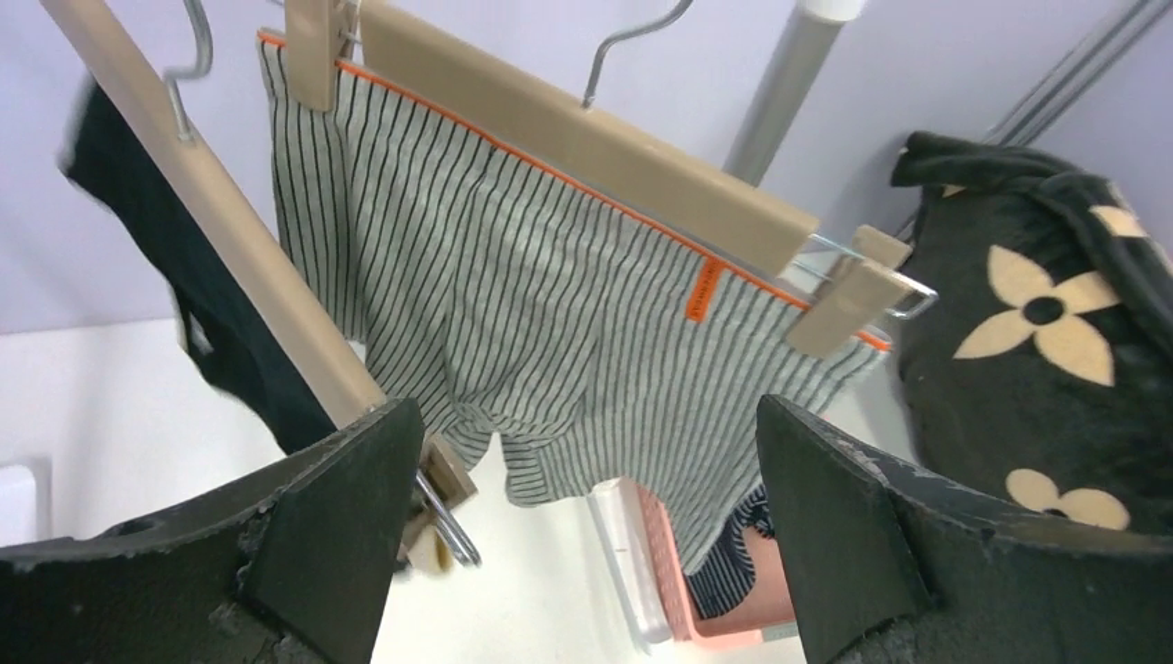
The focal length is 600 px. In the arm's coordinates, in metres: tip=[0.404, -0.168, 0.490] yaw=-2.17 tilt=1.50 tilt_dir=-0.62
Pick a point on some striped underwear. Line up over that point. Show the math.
Striped underwear: pixel (531, 310)
Going straight down, the gripper lands at: (488, 658)
Error right in the image: about -0.008 m (measured parallel to the ground, though from here the point appears right of the landing spot)
Error up in the image: about 0.106 m
Image right, in the arm's axes = (cos(yaw), sin(yaw)) = (cos(-2.17), sin(-2.17)) = (-0.564, -0.826)
Image up, in the arm's axes = (-sin(yaw), cos(yaw)) = (0.826, -0.564)
Move = error right * image right + error up * image up = -0.008 * (-0.564, -0.826) + 0.106 * (0.826, -0.564) = (0.092, -0.053) m
Goal = tip + move = (0.404, -0.168) + (0.092, -0.053) = (0.496, -0.221) m
Distance to move = sqrt(0.092^2 + (-0.053)^2) = 0.106 m
Lined up to begin with (within 0.02 m)? 0.106 >= 0.02, so no
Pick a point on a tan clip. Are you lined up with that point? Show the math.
Tan clip: pixel (307, 31)
Going straight down, the gripper lands at: (488, 658)
Error right in the image: about -0.109 m
Error up in the image: about 0.157 m
Image right, in the arm's axes = (cos(yaw), sin(yaw)) = (cos(-2.17), sin(-2.17)) = (-0.564, -0.826)
Image up, in the arm's axes = (-sin(yaw), cos(yaw)) = (0.826, -0.564)
Move = error right * image right + error up * image up = -0.109 * (-0.564, -0.826) + 0.157 * (0.826, -0.564) = (0.191, 0.001) m
Goal = tip + move = (0.404, -0.168) + (0.191, 0.001) = (0.595, -0.167) m
Distance to move = sqrt(0.191^2 + 0.001^2) = 0.191 m
Lined up (within 0.02 m)? 0.191 >= 0.02, so no
